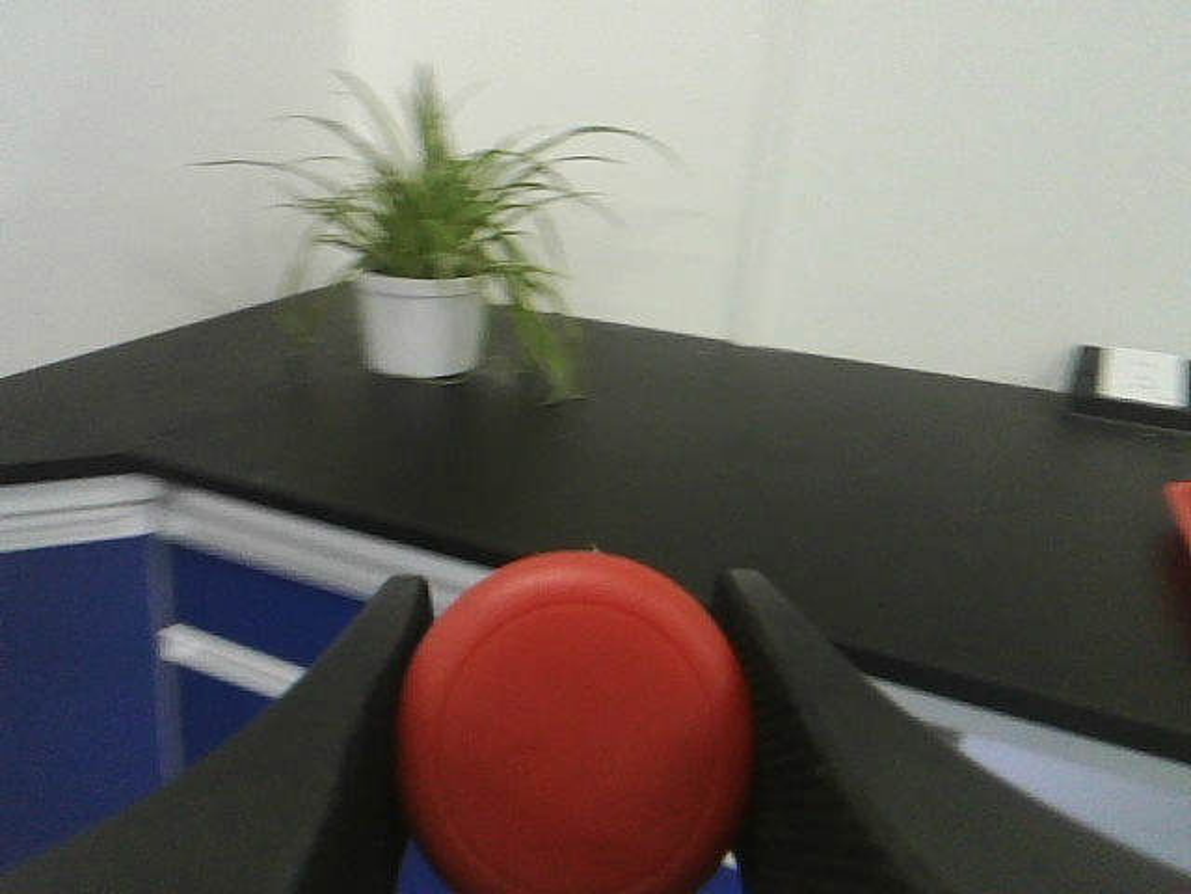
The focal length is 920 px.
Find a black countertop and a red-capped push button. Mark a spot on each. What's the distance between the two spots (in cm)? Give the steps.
Black countertop: at (784, 468), depth ≈ 90.5 cm
Red-capped push button: at (572, 727), depth ≈ 8.9 cm
Difference in the image plane ≈ 20.5 cm
Depth difference = 90.5 − 8.9 = 81.6 cm
Total distance = √(difference in the image plane² + depth difference²) = √(20.5² + 81.6²) = 84.1 cm
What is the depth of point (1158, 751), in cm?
58.6
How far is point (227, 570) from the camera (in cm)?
94.2
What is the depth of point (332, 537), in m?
0.856
